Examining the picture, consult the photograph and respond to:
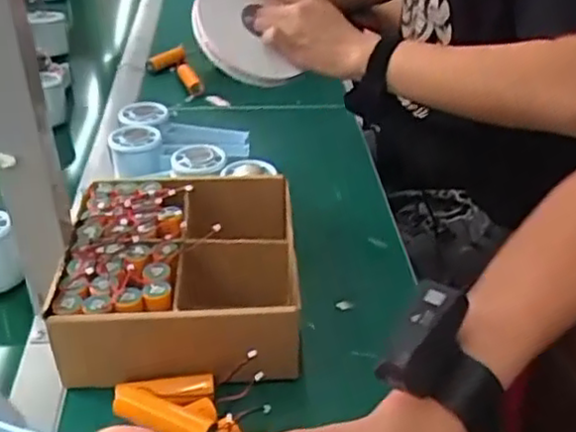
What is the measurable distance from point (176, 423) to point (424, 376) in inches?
6.68

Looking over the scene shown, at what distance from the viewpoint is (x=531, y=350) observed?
43.4 cm

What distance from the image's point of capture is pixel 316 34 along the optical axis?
0.72 meters

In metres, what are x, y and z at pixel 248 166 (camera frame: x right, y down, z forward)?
(-0.040, -0.049, 0.693)

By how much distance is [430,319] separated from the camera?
1.310 ft

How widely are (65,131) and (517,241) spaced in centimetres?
66.3

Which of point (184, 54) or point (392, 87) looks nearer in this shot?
point (392, 87)

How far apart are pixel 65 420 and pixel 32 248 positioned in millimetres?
175

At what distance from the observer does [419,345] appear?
1.266ft

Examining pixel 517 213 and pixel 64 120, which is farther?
pixel 517 213

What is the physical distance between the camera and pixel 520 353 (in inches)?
17.02

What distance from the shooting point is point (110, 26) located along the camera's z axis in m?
1.87

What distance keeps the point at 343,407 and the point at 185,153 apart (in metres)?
0.32

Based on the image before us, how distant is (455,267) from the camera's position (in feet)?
2.75

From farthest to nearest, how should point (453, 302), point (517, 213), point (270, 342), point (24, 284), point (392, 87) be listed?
point (517, 213), point (392, 87), point (24, 284), point (270, 342), point (453, 302)

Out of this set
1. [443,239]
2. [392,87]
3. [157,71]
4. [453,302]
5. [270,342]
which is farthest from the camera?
[157,71]

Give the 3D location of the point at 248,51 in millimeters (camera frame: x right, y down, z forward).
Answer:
(-41, -172, 718)

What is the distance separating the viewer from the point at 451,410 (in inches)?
16.02

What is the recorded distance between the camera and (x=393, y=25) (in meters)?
1.44

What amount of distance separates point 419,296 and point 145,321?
198 mm

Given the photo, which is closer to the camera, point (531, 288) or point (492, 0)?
point (531, 288)

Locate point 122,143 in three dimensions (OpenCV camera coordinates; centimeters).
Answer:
(-17.7, -7.8, 74.0)

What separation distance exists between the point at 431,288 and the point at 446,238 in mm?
441
